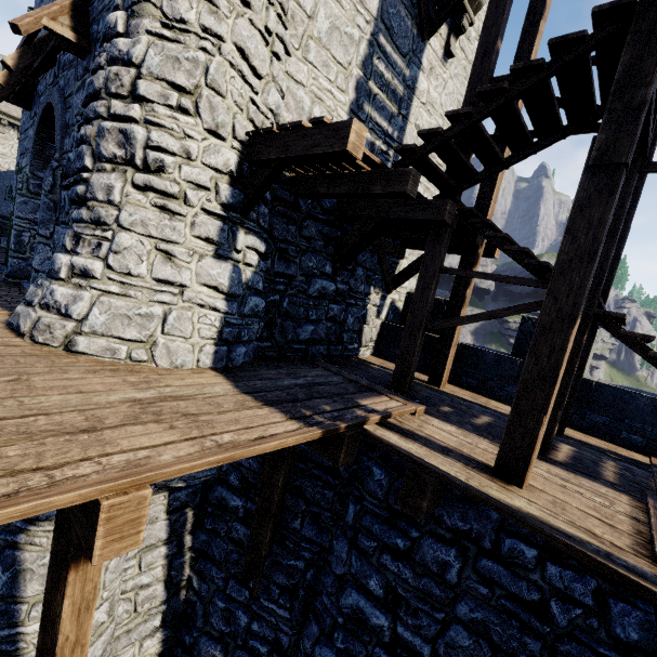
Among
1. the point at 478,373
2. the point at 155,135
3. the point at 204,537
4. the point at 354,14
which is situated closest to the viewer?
the point at 155,135

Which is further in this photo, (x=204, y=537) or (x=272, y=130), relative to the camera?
(x=204, y=537)

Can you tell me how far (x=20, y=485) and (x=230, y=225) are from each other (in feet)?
12.9

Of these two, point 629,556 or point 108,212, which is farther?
point 108,212

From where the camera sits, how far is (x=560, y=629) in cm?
332

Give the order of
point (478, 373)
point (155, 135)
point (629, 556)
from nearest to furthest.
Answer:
point (629, 556) < point (155, 135) < point (478, 373)

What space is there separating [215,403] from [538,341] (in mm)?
3601

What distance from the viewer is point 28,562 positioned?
385 centimetres

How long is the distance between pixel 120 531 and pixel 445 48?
11.6 metres

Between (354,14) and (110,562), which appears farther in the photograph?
(354,14)

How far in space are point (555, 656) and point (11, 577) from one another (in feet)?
18.5

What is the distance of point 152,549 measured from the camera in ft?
16.9

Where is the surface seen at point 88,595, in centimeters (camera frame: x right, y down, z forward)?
(-194, 216, 278)

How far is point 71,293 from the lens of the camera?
14.5ft

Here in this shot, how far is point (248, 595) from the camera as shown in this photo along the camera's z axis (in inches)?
204

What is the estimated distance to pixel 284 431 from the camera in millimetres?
3629

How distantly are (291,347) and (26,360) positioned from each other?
409 cm

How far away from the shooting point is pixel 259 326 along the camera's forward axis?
245 inches

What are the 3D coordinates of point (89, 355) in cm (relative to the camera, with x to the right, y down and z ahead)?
(-310, 35, 445)

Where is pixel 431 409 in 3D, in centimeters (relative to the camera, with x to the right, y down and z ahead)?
(175, 139, 595)

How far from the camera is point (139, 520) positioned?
237 centimetres

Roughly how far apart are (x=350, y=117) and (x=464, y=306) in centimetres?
465

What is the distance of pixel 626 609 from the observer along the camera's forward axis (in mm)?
3152
